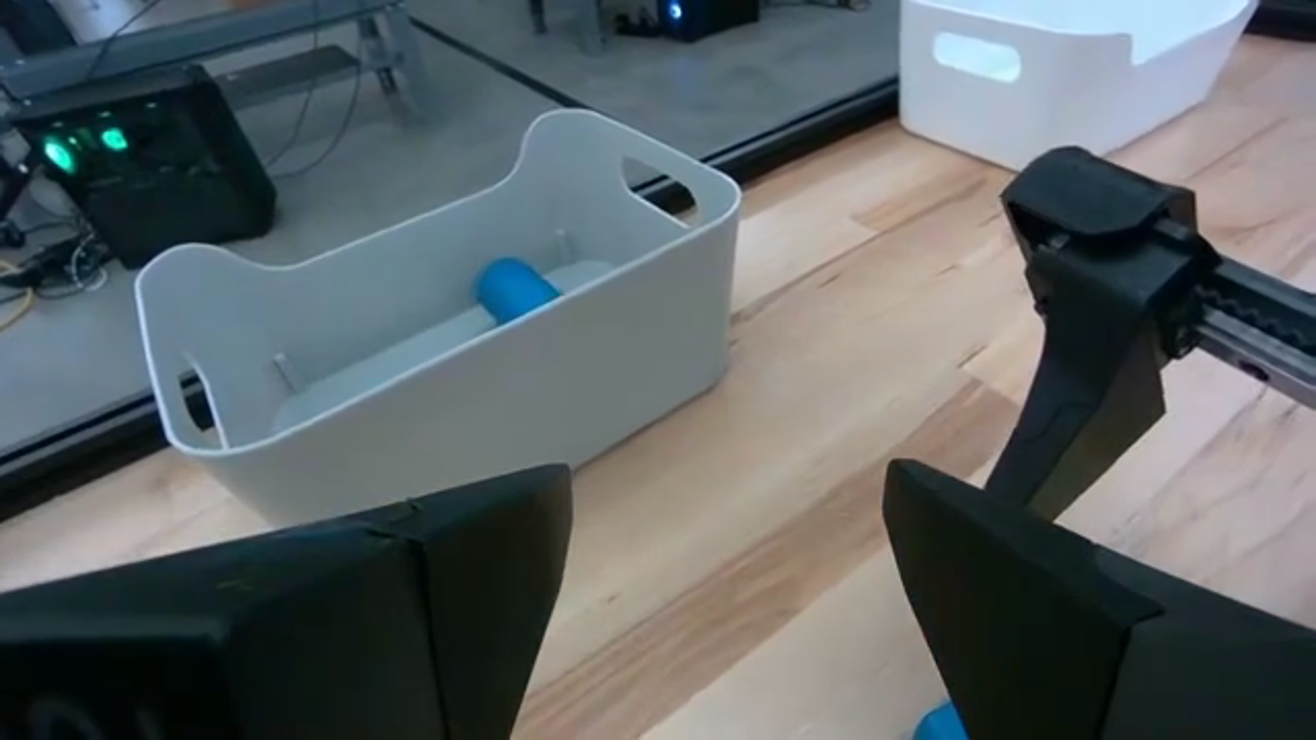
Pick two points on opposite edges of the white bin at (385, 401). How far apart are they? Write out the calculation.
True span ≈ 18.1 cm
Edges: (167, 431), (736, 226)
Span in the image = √((736 - 167)² + (431 - 226)²) = 605 px
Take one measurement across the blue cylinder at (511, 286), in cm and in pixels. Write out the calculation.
True span ≈ 3.2 cm
Edges: (479, 303), (537, 273)
Span in the image = √((537 - 479)² + (303 - 273)²) = 65 px
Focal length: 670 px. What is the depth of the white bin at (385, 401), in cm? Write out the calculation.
Distance = focal length × true span / span in the image = 670 × 18.1 / 605 = 20.0 cm
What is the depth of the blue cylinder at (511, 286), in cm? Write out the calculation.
Distance = focal length × true span / span in the image = 670 × 3.2 / 65 = 33.0 cm
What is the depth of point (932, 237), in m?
0.352
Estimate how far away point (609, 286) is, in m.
0.210
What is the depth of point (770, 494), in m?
0.243
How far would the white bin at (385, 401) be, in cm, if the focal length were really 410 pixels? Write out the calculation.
Distance = focal length × true span / span in the image = 410 × 18.1 / 605 = 12.3 cm
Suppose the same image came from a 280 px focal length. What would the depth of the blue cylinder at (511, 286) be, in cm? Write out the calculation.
Distance = focal length × true span / span in the image = 280 × 3.2 / 65 = 13.8 cm
